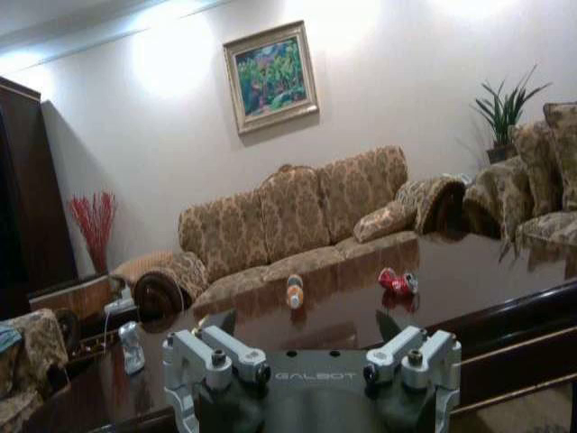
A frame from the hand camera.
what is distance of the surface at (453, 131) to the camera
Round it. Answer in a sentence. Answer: The camera is separated from the surface at (453, 131) by 112 in.
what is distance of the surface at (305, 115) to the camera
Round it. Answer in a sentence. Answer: The camera is separated from the surface at (305, 115) by 112 in.
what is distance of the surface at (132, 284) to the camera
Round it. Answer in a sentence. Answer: The camera is separated from the surface at (132, 284) by 90 in.
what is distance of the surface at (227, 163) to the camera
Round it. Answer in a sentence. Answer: The camera is separated from the surface at (227, 163) by 113 in.
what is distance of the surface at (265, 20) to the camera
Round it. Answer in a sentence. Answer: The camera is separated from the surface at (265, 20) by 110 in.
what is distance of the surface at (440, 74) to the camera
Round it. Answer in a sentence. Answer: The camera is separated from the surface at (440, 74) by 111 in.
